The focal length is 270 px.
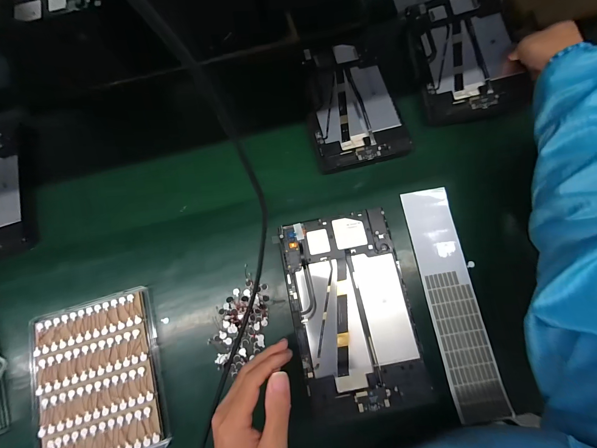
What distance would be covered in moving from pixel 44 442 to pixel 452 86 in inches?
31.15

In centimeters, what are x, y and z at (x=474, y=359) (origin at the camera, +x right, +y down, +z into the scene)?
(24.3, 18.8, 36.8)

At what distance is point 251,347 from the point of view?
1.249 feet

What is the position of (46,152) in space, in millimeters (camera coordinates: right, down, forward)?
(-475, -134, 501)

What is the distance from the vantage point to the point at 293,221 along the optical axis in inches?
16.32

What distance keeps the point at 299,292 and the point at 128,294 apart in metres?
0.255

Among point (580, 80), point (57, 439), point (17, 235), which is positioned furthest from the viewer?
point (17, 235)

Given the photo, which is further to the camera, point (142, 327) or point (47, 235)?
point (47, 235)

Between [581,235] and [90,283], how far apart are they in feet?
2.109

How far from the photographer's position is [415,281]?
1.312 feet

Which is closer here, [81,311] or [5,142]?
[81,311]

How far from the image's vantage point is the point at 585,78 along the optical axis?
306mm

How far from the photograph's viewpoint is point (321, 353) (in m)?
0.332

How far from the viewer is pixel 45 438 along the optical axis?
347 mm

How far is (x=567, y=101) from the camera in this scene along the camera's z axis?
0.310 meters

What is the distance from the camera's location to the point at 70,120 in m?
0.530

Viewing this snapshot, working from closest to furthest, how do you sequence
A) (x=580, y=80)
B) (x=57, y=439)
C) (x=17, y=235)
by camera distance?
(x=580, y=80) < (x=57, y=439) < (x=17, y=235)

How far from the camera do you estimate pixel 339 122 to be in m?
0.450

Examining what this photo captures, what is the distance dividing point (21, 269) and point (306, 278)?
459 millimetres

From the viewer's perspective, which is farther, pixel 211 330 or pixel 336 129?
pixel 336 129

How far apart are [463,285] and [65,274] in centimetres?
62.3

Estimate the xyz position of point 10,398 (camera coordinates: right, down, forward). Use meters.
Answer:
(-0.413, 0.250, 0.382)

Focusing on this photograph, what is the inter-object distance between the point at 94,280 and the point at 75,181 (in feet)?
0.598
